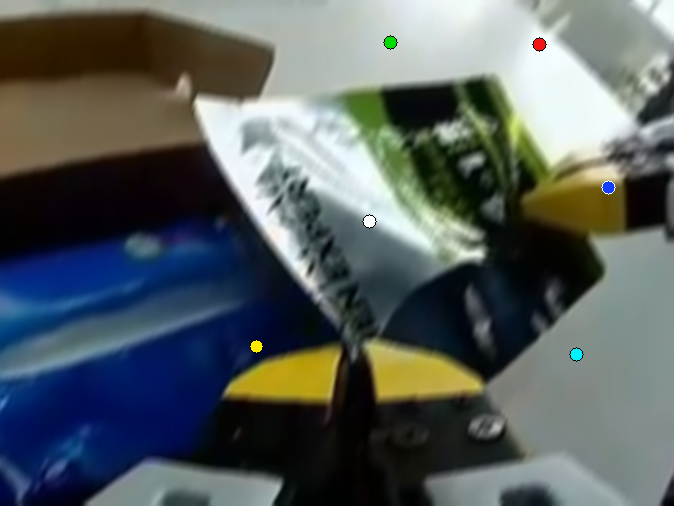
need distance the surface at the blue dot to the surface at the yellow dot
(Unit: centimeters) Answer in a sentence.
That's roughly 15.0 cm.

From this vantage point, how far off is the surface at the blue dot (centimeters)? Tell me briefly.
17.3 cm, roughly.

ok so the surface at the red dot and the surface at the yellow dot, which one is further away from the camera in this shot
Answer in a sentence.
It's the surface at the red dot.

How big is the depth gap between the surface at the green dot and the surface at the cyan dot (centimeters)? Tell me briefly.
by 13.5 cm

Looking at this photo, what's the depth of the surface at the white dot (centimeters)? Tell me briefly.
About 15.0 cm from the camera.

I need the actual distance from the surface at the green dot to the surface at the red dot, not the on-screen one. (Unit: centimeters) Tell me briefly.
Close to 33.0 cm.

